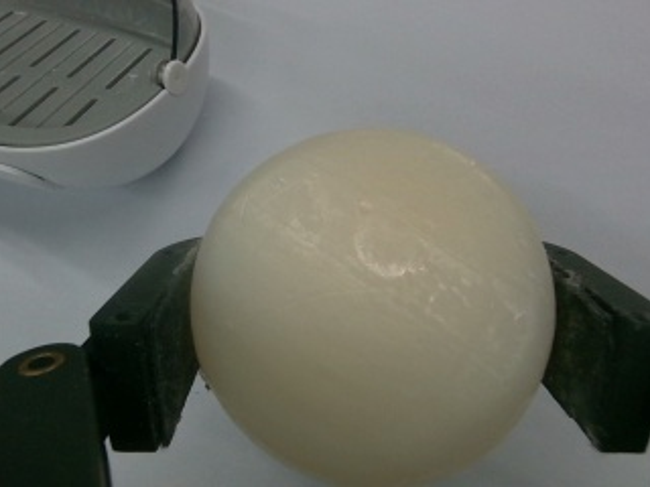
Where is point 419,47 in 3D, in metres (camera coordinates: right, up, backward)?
(0.039, 0.081, -0.181)

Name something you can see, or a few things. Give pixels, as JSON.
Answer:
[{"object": "soap dish", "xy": [47, 100]}]

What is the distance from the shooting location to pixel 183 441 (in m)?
0.140

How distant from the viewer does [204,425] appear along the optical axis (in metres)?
0.141

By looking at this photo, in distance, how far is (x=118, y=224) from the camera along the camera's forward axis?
0.556 feet

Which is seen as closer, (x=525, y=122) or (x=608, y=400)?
(x=608, y=400)

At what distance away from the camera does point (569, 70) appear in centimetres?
16.9

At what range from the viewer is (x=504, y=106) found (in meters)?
0.167

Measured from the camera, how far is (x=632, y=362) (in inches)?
2.67

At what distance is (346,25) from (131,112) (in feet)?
0.338

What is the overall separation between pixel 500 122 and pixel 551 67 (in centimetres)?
3.2

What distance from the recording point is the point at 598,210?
5.88 inches

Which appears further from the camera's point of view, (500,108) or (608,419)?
(500,108)

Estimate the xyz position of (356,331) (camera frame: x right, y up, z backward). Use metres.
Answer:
(0.005, -0.014, -0.070)

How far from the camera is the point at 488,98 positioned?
6.66 inches

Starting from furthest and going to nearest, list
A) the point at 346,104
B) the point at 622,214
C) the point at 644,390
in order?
the point at 346,104 > the point at 622,214 > the point at 644,390

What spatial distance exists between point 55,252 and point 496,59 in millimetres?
188
